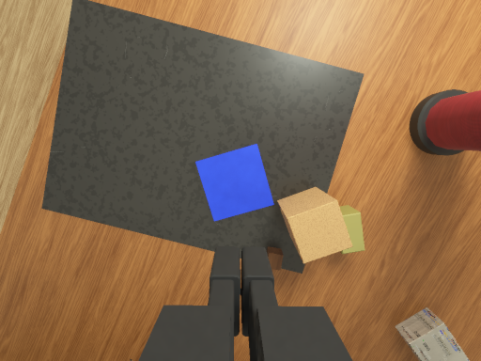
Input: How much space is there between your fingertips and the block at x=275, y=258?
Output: 285 mm
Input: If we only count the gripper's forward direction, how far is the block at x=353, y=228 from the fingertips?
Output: 233 mm
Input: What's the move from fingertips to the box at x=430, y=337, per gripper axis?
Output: right 288 mm; down 228 mm; forward 237 mm
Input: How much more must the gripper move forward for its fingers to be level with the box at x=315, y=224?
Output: 184 mm
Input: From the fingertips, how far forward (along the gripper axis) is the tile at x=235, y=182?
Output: 278 mm
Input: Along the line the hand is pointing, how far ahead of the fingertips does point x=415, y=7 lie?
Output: 272 mm
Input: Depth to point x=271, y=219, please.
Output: 403 mm
